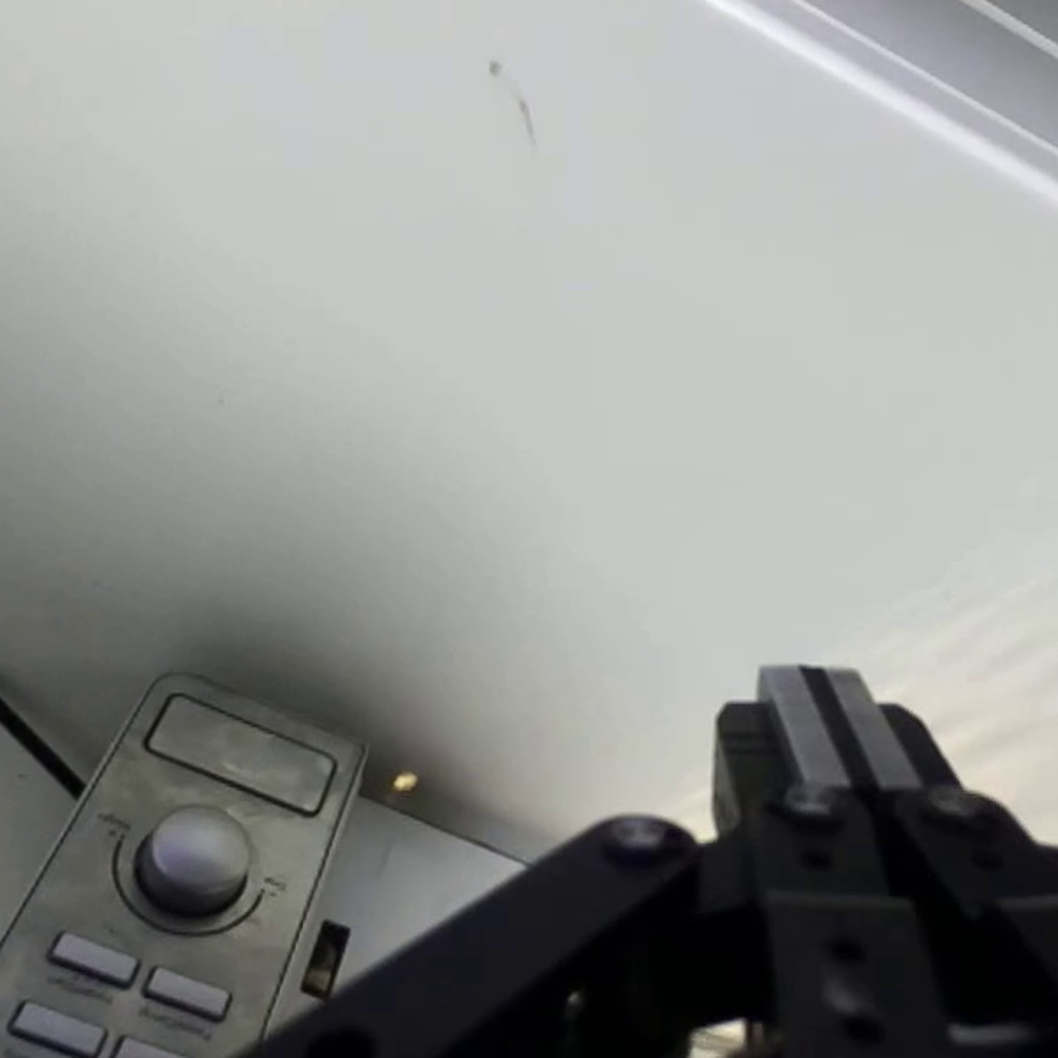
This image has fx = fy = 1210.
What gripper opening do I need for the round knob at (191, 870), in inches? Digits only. 1.2
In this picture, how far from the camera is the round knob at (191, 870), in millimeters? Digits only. 354
